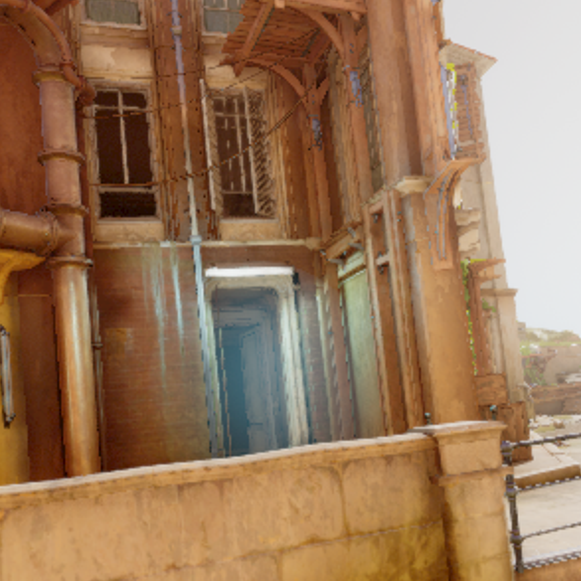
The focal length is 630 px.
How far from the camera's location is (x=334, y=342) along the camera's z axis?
1205 centimetres

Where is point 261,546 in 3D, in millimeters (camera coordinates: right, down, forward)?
(-185, 1774, 4250)

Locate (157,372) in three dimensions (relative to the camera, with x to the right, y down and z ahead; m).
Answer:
(-2.32, 1.51, 11.46)

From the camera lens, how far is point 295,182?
13.0 m

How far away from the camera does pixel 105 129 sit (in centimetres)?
1612

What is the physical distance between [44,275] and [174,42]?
5059 millimetres

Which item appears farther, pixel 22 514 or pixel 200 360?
pixel 200 360

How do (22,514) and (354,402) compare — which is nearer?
(22,514)

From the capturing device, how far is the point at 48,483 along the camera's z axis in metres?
4.10

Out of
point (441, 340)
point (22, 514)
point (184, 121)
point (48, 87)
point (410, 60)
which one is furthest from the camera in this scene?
point (184, 121)

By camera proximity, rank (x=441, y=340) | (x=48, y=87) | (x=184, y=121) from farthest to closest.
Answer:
(x=184, y=121) > (x=48, y=87) > (x=441, y=340)

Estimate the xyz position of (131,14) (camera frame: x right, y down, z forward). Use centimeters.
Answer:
(-303, -533, 1335)

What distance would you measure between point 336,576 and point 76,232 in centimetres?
825

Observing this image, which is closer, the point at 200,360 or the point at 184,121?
the point at 200,360

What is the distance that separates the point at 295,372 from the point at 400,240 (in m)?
3.93

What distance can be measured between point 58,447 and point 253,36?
26.2ft

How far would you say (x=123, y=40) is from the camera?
1298 cm

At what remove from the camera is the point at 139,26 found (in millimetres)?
13142

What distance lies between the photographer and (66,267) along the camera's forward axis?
35.4 ft

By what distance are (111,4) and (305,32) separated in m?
3.93

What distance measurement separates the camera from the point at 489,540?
4.53m

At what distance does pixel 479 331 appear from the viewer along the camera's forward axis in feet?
48.1

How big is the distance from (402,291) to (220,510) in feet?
19.5
